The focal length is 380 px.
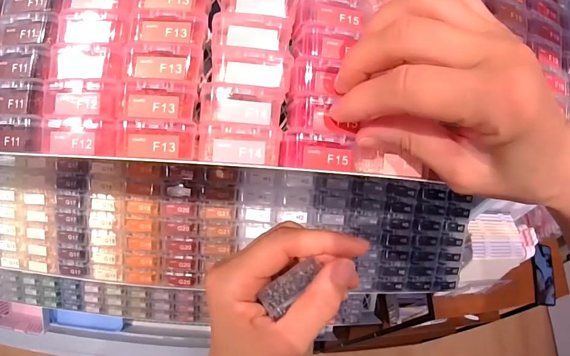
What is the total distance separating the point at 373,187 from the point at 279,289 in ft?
0.834

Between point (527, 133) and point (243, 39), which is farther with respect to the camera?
point (243, 39)

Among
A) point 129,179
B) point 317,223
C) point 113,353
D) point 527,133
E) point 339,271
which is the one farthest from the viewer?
point 113,353

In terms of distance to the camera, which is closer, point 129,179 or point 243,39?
point 243,39

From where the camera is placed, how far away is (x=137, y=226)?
39.3 cm

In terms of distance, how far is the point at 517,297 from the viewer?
74.5 centimetres

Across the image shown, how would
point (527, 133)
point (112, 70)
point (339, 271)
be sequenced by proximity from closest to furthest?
1. point (527, 133)
2. point (112, 70)
3. point (339, 271)

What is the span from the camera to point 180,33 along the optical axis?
18.3cm

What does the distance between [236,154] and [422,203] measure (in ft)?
1.101

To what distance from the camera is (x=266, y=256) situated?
0.204m

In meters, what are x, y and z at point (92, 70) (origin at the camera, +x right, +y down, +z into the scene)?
(-0.100, -0.058, 0.175)

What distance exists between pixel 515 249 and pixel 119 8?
0.706 meters

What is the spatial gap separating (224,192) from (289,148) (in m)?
0.220

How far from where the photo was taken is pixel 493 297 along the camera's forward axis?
0.715 meters

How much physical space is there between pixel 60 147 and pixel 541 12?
0.345 m

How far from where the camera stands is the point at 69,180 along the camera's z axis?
1.241 feet

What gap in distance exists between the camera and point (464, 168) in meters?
0.163

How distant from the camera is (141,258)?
39.3cm

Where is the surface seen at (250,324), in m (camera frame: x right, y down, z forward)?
(-0.019, 0.082, 0.201)

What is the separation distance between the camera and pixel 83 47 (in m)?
0.175

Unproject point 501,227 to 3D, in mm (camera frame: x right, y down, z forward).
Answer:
(402, 86, 616)

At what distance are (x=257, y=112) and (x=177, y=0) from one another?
0.252 ft
